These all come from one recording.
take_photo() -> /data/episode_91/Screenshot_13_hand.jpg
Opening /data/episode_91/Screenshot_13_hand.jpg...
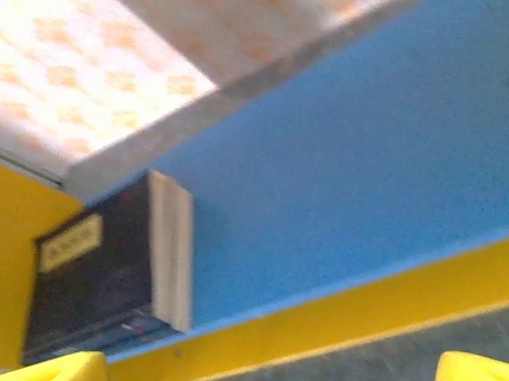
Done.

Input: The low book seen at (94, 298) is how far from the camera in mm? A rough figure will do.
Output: 393 millimeters
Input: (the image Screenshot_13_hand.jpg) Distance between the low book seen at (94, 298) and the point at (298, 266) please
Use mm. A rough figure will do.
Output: 184 millimeters
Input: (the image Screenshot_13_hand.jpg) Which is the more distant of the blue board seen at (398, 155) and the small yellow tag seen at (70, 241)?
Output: the small yellow tag
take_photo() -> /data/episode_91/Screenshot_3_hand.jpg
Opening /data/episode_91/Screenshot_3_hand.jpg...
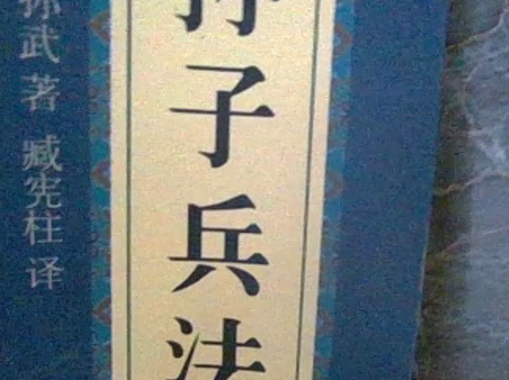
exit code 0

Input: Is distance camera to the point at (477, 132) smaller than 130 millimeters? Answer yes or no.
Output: yes
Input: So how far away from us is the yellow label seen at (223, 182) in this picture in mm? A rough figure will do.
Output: 85 millimeters
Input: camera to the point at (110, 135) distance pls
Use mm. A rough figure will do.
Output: 87 millimeters
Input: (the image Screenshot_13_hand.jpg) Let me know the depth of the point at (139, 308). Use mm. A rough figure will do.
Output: 350 millimeters
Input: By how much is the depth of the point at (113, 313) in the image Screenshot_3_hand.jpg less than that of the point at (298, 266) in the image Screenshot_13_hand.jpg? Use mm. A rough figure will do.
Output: 232 millimeters
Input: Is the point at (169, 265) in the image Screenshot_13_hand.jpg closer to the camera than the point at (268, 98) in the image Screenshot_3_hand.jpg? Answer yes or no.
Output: no
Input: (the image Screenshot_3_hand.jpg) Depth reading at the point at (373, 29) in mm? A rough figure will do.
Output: 79 millimeters
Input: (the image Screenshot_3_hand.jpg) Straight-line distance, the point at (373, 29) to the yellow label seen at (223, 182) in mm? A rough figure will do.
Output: 28 millimeters
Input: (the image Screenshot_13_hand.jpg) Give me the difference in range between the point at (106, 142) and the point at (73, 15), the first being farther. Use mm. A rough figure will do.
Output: 252 millimeters
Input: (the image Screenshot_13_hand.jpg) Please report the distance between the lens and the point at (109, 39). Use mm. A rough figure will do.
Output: 675 millimeters
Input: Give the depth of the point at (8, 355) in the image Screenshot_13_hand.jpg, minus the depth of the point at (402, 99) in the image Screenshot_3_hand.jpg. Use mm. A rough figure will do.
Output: 349 millimeters
